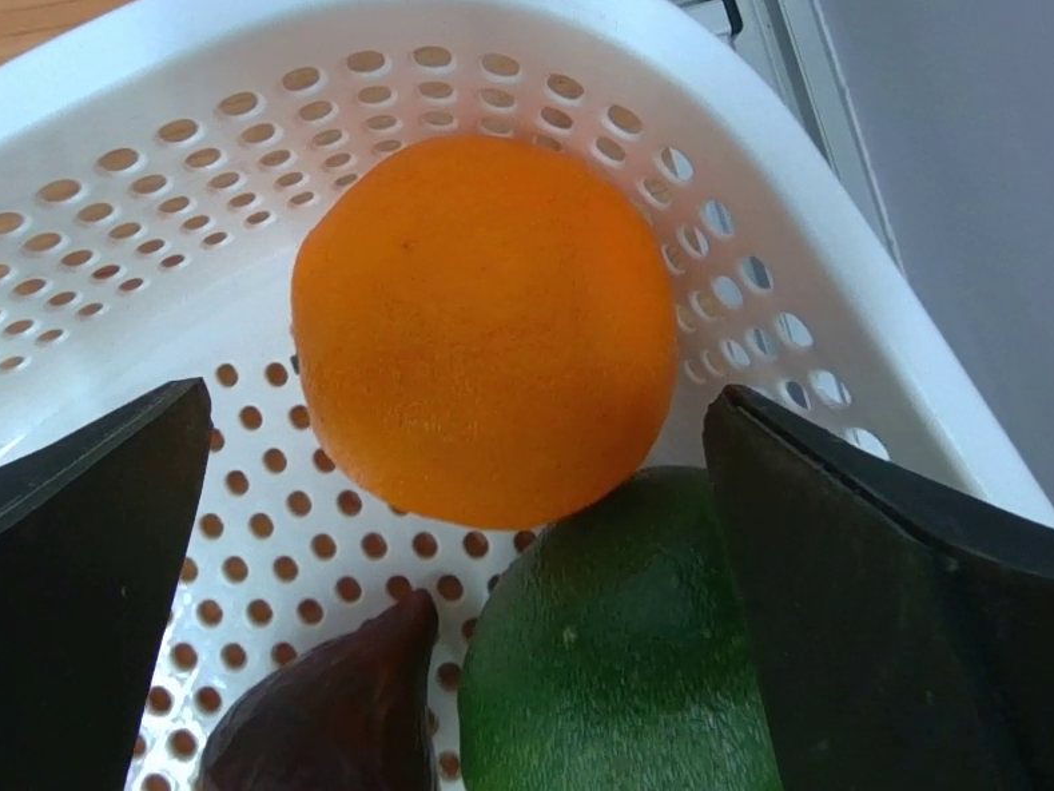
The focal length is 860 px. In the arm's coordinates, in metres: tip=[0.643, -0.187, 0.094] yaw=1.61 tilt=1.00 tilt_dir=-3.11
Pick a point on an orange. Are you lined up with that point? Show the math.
Orange: pixel (485, 332)
Going straight down, the gripper lands at: (450, 405)
Gap right in the image ≈ 0.005 m
Gap up in the image ≈ 0.012 m
Image right, in the arm's axes = (cos(yaw), sin(yaw)) = (cos(1.61), sin(1.61)) = (-0.039, 0.999)
Image up, in the arm's axes = (-sin(yaw), cos(yaw)) = (-0.999, -0.039)
Move = gap right × image right + gap up × image up = 0.005 × (-0.039, 0.999) + 0.012 × (-0.999, -0.039) = (-0.012, 0.005) m
New position = tip + move = (0.643, -0.187) + (-0.012, 0.005) = (0.631, -0.182) m
Length of the move = √((-0.012)² + 0.005²) = 0.013 m
Lined up (within 0.02 m)? 0.013 < 0.02, so yes
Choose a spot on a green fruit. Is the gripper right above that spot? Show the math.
Green fruit: pixel (609, 699)
Going straight down, the gripper lands at: (450, 405)
Gap right in the image ≈ 0.026 m
Gap up in the image ≈ -0.049 m
Image right, in the arm's axes = (cos(yaw), sin(yaw)) = (cos(1.61), sin(1.61)) = (-0.039, 0.999)
Image up, in the arm's axes = (-sin(yaw), cos(yaw)) = (-0.999, -0.039)
Move = gap right × image right + gap up × image up = 0.026 × (-0.039, 0.999) + (-0.049) × (-0.999, -0.039) = (0.048, 0.028) m
New position = tip + move = (0.643, -0.187) + (0.048, 0.028) = (0.691, -0.159) m
Length of the move = √(0.048² + 0.028²) = 0.056 m
Lined up (within 0.02 m)? 0.056 ≥ 0.02, so no
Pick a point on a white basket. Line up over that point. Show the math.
White basket: pixel (28, 261)
Going straight down, the gripper lands at: (450, 405)
Gap right in the image ≈ -0.080 m
Gap up in the image ≈ 0.027 m
Image right, in the arm's axes = (cos(yaw), sin(yaw)) = (cos(1.61), sin(1.61)) = (-0.039, 0.999)
Image up, in the arm's axes = (-sin(yaw), cos(yaw)) = (-0.999, -0.039)
Move = gap right × image right + gap up × image up = -0.080 × (-0.039, 0.999) + 0.027 × (-0.999, -0.039) = (-0.024, -0.081) m
New position = tip + move = (0.643, -0.187) + (-0.024, -0.081) = (0.619, -0.268) m
Length of the move = √((-0.024)² + (-0.081)²) = 0.084 m
Already lined up (within 0.02 m)? 0.084 ≥ 0.02, so no
